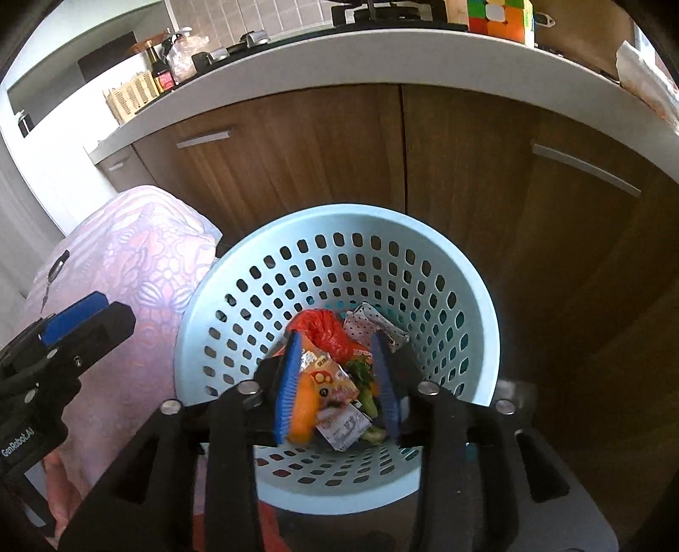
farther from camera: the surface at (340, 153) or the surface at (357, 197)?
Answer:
surface at (357, 197)
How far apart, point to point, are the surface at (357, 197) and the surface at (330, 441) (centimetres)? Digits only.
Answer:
30.1
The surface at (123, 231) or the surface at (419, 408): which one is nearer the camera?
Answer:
surface at (419, 408)
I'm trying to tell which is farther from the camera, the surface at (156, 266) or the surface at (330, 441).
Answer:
surface at (330, 441)
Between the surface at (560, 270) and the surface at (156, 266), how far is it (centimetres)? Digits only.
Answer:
47.3
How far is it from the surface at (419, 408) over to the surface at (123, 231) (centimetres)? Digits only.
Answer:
36.3
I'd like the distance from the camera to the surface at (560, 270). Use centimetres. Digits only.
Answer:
25.6
